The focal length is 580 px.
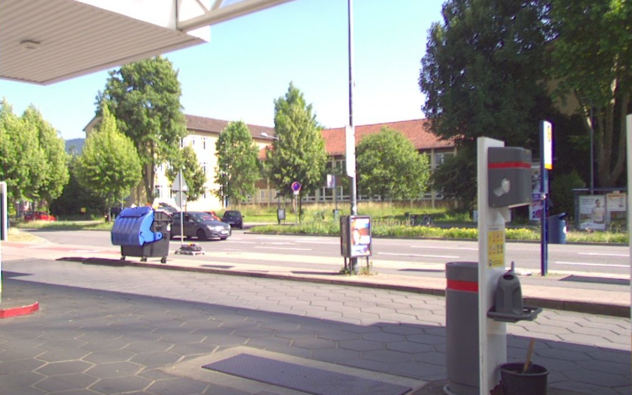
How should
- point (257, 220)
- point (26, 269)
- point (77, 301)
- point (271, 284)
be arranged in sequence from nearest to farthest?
1. point (77, 301)
2. point (271, 284)
3. point (26, 269)
4. point (257, 220)

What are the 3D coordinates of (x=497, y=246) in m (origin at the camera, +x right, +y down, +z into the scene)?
(7.29, 1.95, 24.48)

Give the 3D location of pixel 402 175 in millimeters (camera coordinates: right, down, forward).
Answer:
(8512, -2117, 59553)

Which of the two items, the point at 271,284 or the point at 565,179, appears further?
the point at 565,179

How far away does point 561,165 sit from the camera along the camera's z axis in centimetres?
4592

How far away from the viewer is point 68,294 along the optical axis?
33.2 ft

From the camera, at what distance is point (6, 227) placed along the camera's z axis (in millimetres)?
8277

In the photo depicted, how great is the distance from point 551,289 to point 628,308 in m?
2.94

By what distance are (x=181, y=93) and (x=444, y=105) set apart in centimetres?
4188

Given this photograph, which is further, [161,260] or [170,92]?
[170,92]

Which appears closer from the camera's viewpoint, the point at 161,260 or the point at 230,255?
the point at 161,260

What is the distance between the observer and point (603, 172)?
137 feet

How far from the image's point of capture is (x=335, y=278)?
41.9 ft

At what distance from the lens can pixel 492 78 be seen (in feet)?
127

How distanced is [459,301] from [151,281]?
6.14 m

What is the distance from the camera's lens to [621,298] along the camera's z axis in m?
10.4

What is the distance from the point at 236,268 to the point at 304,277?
284 cm

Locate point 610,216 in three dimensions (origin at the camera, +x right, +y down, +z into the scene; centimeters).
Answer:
(1777, 116, 3753)

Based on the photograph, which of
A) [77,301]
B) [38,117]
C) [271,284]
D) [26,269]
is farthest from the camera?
[38,117]

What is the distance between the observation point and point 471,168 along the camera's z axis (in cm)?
4848

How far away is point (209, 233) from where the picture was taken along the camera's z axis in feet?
94.3

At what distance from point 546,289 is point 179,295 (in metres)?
6.84

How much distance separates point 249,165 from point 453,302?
6438 cm
